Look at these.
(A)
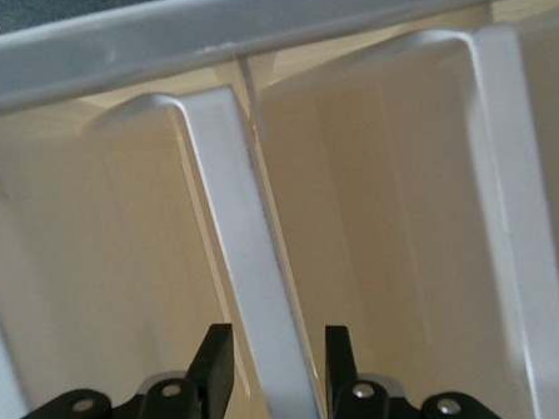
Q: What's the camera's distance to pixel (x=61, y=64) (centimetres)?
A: 10.4
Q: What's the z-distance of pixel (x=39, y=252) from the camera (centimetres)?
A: 13.7
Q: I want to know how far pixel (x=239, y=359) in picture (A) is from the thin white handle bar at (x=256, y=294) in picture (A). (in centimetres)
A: 17.6
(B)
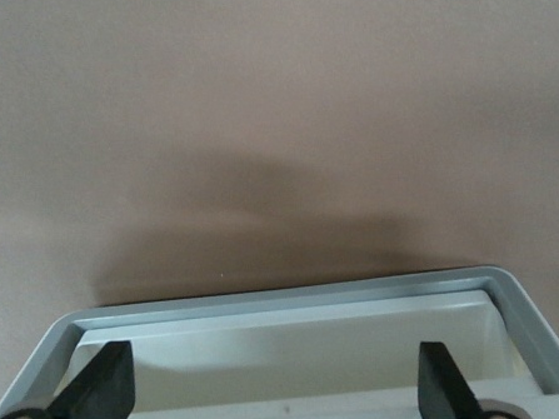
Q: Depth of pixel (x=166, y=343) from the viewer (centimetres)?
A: 30.3
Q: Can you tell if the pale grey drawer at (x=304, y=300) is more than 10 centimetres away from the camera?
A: yes
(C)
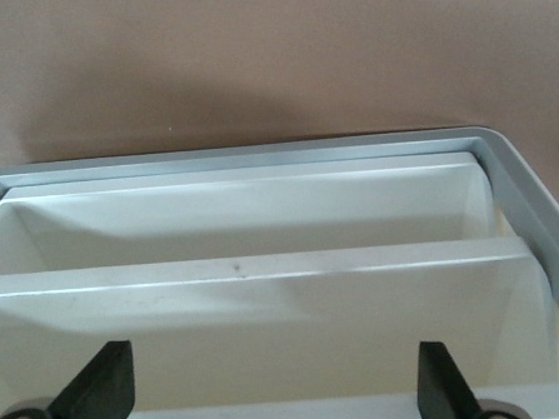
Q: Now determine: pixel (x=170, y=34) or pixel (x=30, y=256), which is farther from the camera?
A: pixel (x=30, y=256)
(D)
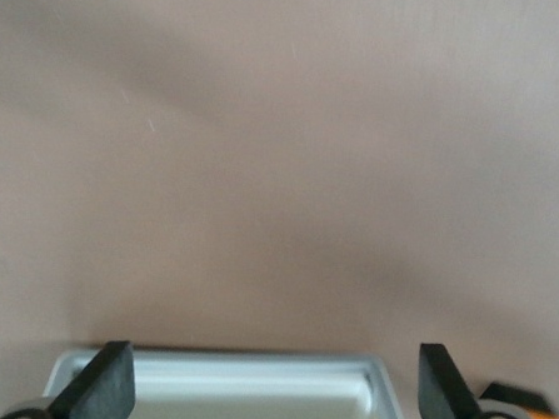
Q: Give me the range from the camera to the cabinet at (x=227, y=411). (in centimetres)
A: 45.6
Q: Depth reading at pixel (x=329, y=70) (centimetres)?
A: 32.2
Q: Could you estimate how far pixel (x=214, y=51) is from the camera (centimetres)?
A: 31.2
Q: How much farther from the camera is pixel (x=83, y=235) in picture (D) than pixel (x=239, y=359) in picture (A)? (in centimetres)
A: 10.3
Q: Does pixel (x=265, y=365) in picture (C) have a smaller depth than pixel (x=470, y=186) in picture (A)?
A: no
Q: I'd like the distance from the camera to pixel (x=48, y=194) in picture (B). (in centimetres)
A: 29.1
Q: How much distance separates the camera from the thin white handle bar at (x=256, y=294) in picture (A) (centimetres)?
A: 11.3
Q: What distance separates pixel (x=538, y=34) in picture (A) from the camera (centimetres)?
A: 14.7
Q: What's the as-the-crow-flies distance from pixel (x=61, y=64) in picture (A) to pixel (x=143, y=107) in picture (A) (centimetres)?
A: 2.0
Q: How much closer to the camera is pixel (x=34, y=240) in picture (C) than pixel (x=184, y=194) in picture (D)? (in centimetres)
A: 9.4
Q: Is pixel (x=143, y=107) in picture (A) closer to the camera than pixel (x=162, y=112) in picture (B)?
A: yes
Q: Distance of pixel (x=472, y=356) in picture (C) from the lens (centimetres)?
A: 21.9
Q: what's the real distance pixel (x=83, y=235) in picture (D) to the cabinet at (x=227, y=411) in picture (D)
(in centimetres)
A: 21.0
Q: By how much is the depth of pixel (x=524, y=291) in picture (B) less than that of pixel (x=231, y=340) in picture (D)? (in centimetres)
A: 17.1
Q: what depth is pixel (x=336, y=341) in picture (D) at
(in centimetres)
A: 45.4
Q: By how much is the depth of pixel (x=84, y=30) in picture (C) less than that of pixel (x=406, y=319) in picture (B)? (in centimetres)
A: 5.4
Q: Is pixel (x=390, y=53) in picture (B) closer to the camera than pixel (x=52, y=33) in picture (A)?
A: no
